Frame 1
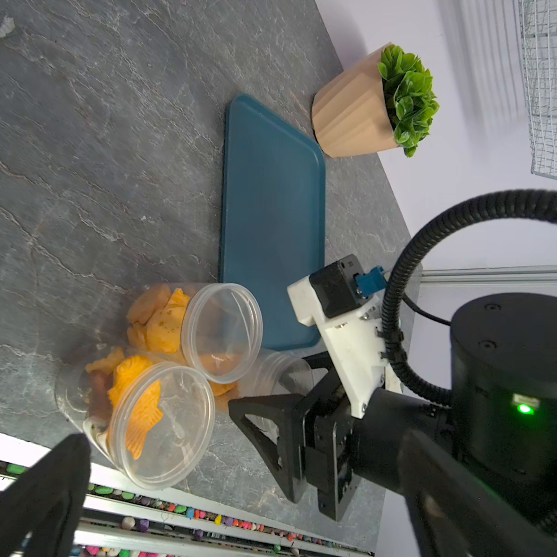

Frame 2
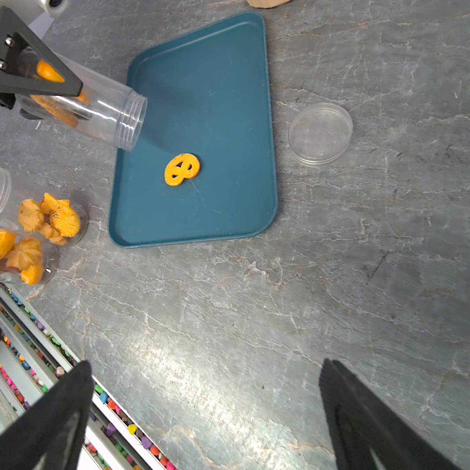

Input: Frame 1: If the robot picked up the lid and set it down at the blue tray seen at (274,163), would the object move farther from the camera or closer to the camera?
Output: Farther.
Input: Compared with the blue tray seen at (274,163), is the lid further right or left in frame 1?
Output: Left.
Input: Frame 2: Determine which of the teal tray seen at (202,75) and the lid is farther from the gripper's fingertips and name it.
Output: The teal tray.
